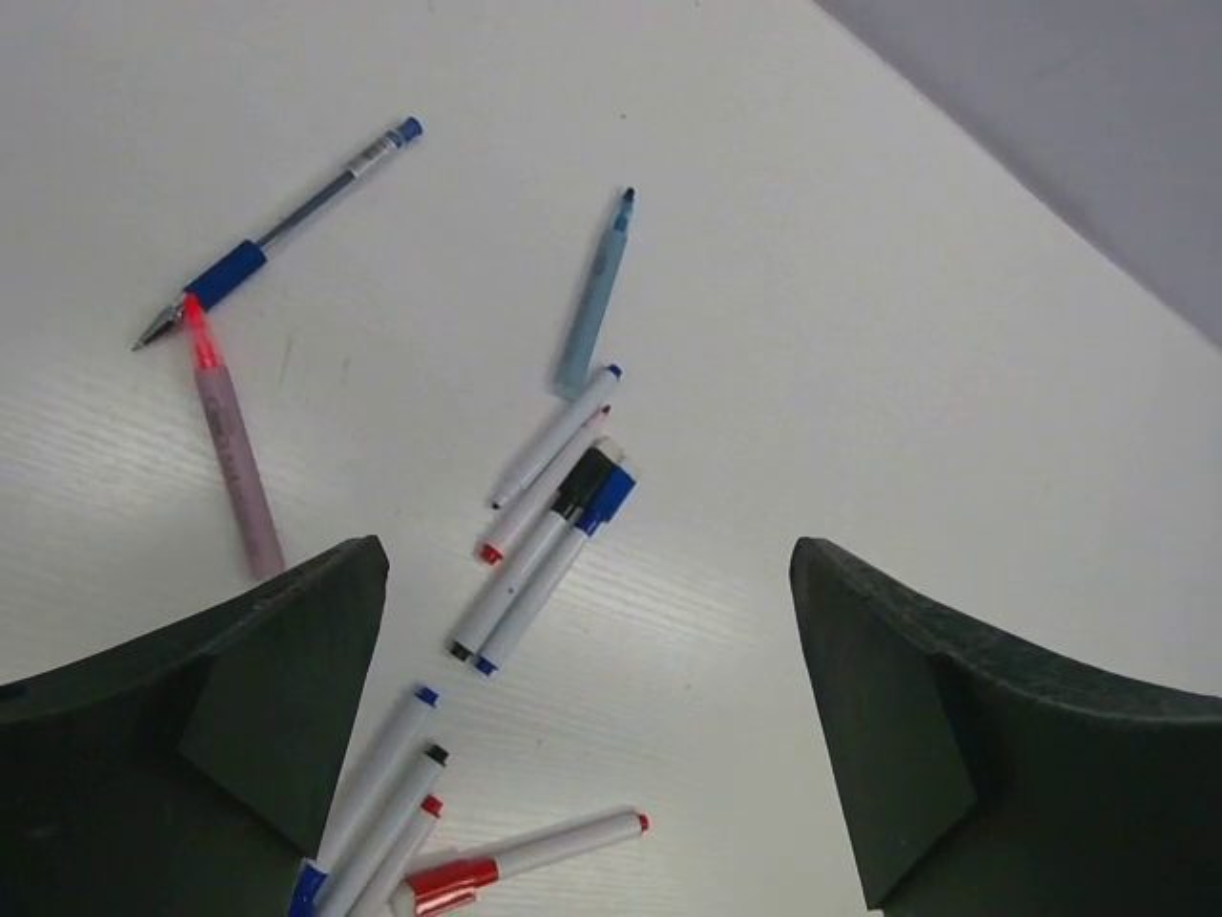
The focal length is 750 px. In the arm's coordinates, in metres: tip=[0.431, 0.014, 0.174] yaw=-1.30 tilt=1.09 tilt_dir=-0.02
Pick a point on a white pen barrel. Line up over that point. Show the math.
White pen barrel: at (520, 616)
Where the gripper would land: (402, 558)
Error right in the image ≈ 0.047 m
Error up in the image ≈ -0.025 m
Image right, in the arm's axes = (cos(yaw), sin(yaw)) = (cos(-1.30), sin(-1.30)) = (0.267, -0.964)
Image up, in the arm's axes = (-sin(yaw), cos(yaw)) = (0.964, 0.267)
Move = error right * image right + error up * image up = 0.047 * (0.267, -0.964) + (-0.025) * (0.964, 0.267) = (-0.012, -0.052) m
New position = tip + move = (0.431, 0.014) + (-0.012, -0.052) = (0.419, -0.038) m
Distance to move = sqrt((-0.012)^2 + (-0.052)^2) = 0.053 m
Lined up to begin with (within 0.02 m)? 0.053 >= 0.02, so no
